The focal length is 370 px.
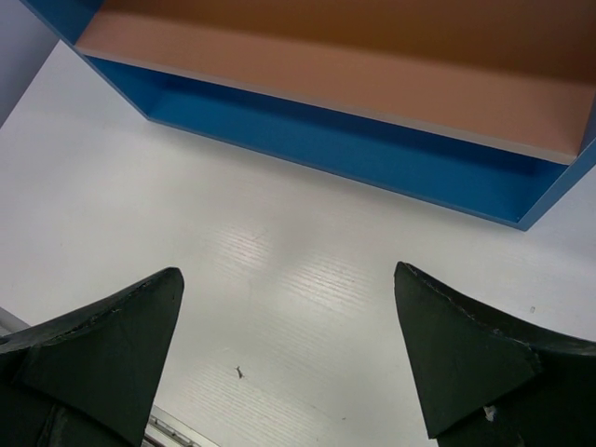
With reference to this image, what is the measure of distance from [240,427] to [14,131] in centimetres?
58.3

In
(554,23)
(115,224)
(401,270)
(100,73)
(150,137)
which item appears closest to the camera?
(401,270)

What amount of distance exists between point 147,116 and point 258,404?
0.400 metres

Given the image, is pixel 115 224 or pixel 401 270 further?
pixel 115 224

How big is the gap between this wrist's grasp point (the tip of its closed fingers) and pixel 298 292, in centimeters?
25.0

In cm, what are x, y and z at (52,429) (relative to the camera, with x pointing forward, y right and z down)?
(7.2, -4.9, 4.0)

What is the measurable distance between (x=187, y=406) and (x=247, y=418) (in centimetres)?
6.8

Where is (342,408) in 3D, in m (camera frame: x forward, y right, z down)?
(0.347, 0.040, 0.173)

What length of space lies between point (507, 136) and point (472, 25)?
0.101 m

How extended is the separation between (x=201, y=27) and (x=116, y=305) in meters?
0.341

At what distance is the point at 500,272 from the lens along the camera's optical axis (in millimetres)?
352

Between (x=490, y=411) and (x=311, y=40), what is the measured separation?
1.042 ft

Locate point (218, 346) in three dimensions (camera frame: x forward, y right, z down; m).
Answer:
(0.395, -0.087, 0.130)

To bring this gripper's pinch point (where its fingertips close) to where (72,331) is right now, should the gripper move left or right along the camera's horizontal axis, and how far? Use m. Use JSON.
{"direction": "left", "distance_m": 0.046}

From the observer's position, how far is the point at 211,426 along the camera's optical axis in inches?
14.56

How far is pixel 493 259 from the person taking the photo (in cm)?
35.8

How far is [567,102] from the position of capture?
0.248 m

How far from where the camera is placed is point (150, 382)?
0.380 ft

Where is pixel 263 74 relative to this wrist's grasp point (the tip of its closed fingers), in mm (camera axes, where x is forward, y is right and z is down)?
(171, -27, -151)

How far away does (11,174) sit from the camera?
21.97 inches

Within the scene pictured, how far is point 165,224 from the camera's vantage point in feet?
1.518

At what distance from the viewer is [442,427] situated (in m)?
0.099

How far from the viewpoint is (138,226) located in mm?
471

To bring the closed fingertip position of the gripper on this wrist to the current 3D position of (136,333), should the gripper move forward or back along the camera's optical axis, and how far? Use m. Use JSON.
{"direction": "back", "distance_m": 0.042}

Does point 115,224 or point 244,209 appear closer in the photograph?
point 244,209

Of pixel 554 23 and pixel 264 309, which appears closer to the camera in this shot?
pixel 554 23

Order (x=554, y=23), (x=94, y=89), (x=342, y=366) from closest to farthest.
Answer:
(x=554, y=23), (x=342, y=366), (x=94, y=89)
